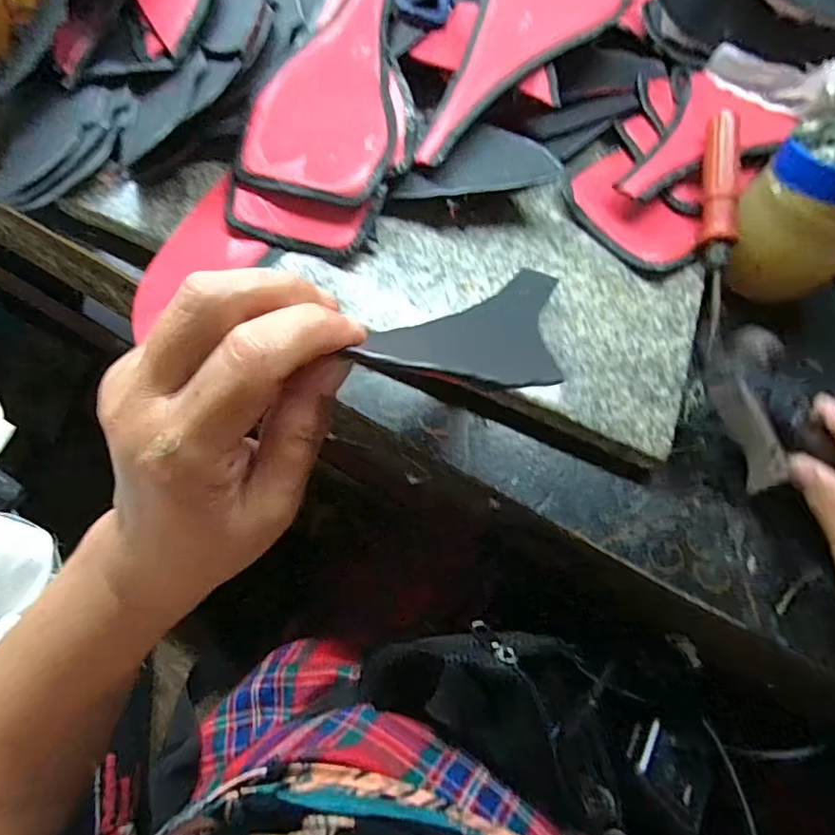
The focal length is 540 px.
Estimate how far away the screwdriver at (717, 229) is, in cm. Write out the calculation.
Opposite edges: (724, 110), (710, 349)
True size across the view ≈ 15.5 cm
Size in pixels = √((724 - 710)² + (349 - 110)²) = 239 px
Distance from the camera = focal length × true size / size in pixels = 540 × 15.5 / 239 = 35.0 cm
